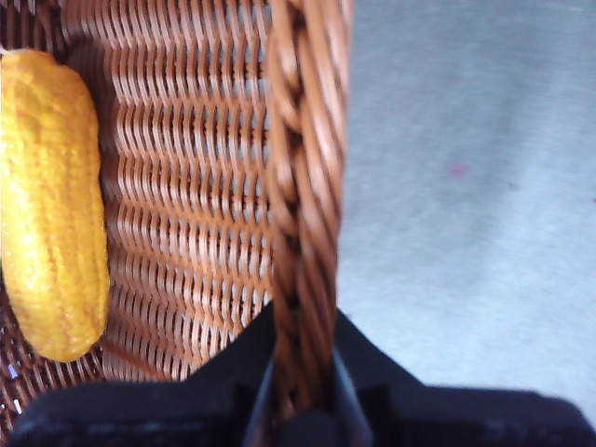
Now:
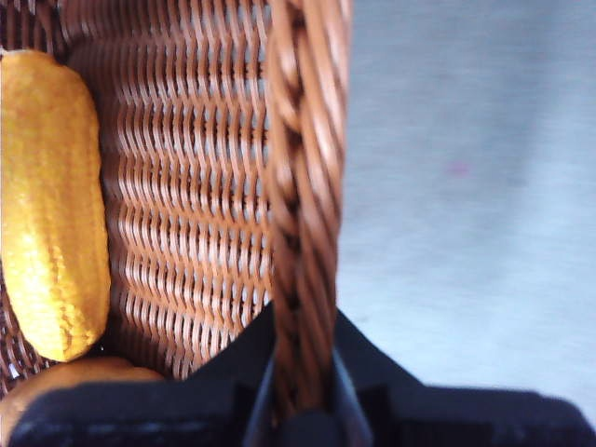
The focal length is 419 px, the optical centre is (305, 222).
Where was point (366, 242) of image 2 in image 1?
[360, 239]
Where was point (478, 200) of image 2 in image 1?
[473, 201]
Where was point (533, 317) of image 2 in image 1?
[519, 316]
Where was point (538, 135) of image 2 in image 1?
[536, 140]
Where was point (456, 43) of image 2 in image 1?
[462, 42]
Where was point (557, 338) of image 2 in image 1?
[540, 337]
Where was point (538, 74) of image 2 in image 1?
[540, 80]
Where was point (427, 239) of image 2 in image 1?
[422, 238]
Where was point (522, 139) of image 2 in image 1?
[520, 143]
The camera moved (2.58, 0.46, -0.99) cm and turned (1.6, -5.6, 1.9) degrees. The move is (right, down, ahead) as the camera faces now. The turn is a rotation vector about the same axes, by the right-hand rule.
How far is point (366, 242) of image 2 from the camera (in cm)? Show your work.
In image 1: (360, 239)
Lens distortion: small
Without the rotation = (360, 239) rotated by (-1.6, 5.6, -1.9) degrees = (403, 249)
Disparity in x = 403 − 366 = 37 px
Pixels from centre = 403 − 305 = 98 px
Depth = (focal length × move right − pixels from centre × move ahead) ÷ disparity = (419 × 2.58 − 98 × (-0.99)) ÷ 37 = (1081.02 − (-97.02)) ÷ 37 = 1178.04 ÷ 37 = 31.8 cm
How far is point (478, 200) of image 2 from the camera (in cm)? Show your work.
In image 1: (473, 201)
Lens distortion: small
Without the rotation = (473, 201) rotated by (-1.6, 5.6, -1.9) degrees = (522, 206)
Disparity in x = 522 − 478 = 44 px
Pixels from centre = 522 − 305 = 217 px
Depth = (focal length × move right − pixels from centre × move ahead) ÷ disparity = (419 × 2.58 − 217 × (-0.99)) ÷ 44 = (1081.02 − (-214.83)) ÷ 44 = 1295.85 ÷ 44 = 29.5 cm
